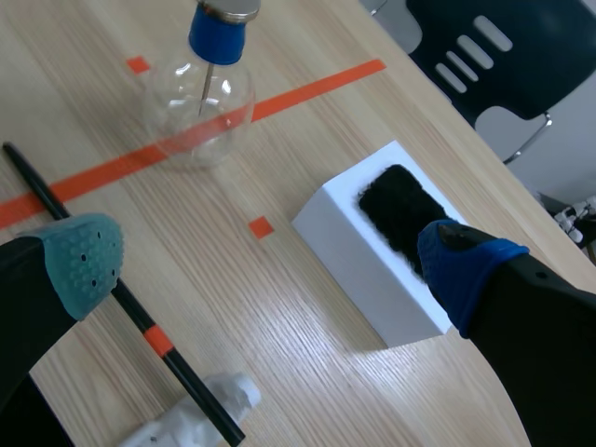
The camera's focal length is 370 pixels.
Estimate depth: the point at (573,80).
784 mm

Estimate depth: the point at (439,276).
100 mm

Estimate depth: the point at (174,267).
308 mm

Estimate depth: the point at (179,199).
334 mm

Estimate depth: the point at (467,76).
962 mm

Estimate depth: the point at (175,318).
292 mm

